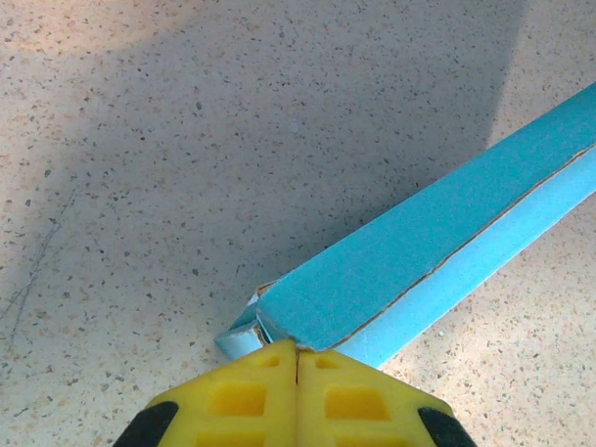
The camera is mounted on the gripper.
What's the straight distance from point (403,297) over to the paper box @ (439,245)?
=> About 2.2 centimetres.
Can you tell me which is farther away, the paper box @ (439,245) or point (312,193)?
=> Point (312,193) is farther.
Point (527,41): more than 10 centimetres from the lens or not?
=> yes
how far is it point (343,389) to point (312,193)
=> Looks like 19.2 centimetres.
